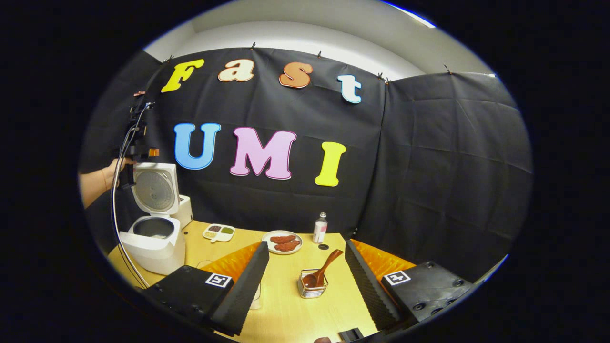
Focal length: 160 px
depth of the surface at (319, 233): 70.0 centimetres
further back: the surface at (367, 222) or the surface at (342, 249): The surface at (367, 222)
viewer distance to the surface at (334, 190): 96.3 centimetres
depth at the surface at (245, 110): 76.0 centimetres
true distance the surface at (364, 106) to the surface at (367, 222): 95.0 centimetres
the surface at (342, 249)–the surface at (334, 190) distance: 43.0 centimetres
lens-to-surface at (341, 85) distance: 85.9 centimetres
